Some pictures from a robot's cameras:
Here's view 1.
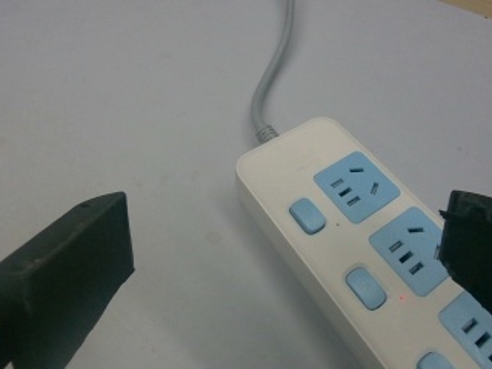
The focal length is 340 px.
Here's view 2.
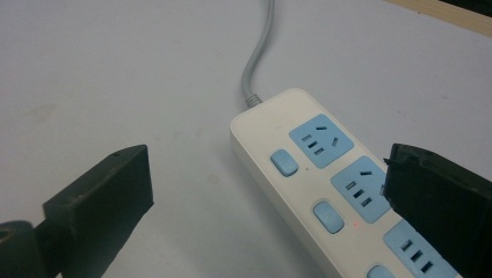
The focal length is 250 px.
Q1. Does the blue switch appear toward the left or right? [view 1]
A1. right

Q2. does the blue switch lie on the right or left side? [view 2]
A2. right

